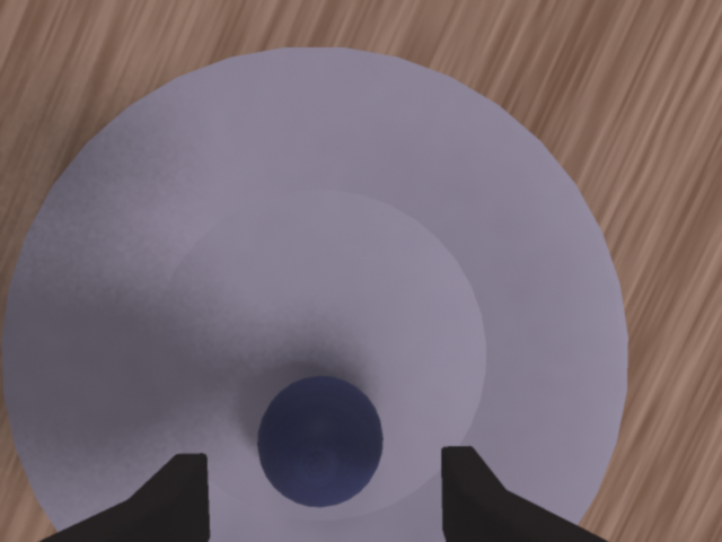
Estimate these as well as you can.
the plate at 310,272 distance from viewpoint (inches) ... 7.8
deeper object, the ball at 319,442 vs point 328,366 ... point 328,366
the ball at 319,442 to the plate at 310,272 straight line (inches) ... 2.6
